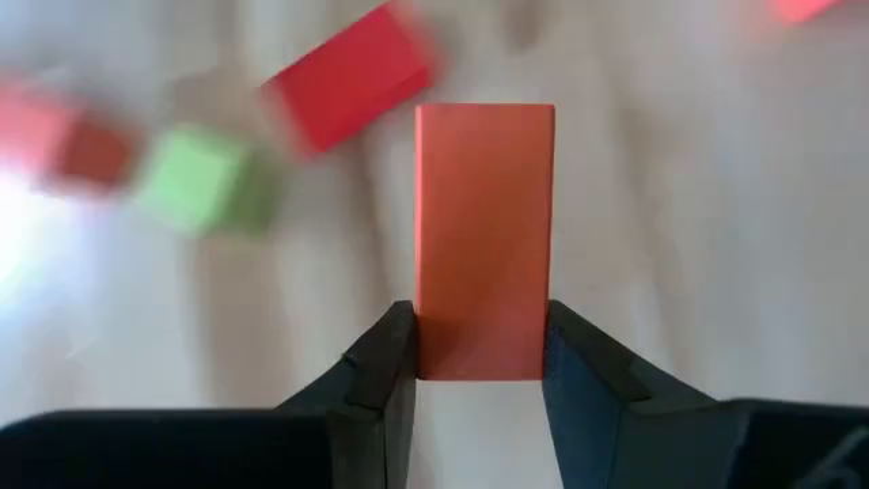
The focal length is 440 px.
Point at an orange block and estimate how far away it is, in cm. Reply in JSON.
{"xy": [484, 143], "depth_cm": 9.3}
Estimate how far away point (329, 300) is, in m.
0.173
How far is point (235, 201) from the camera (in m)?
0.149
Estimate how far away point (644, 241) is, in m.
0.159
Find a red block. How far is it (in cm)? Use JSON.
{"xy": [367, 69], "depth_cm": 15.8}
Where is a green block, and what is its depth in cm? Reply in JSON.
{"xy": [209, 188], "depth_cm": 14.8}
